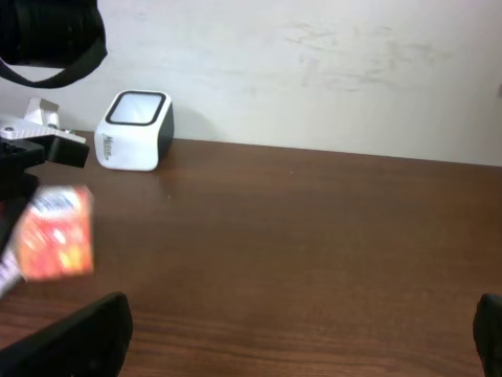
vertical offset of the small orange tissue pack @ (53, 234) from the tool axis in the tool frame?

down: 90 mm

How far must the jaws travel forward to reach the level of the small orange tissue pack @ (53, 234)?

about 180 mm

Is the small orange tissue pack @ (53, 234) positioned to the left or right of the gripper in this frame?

left

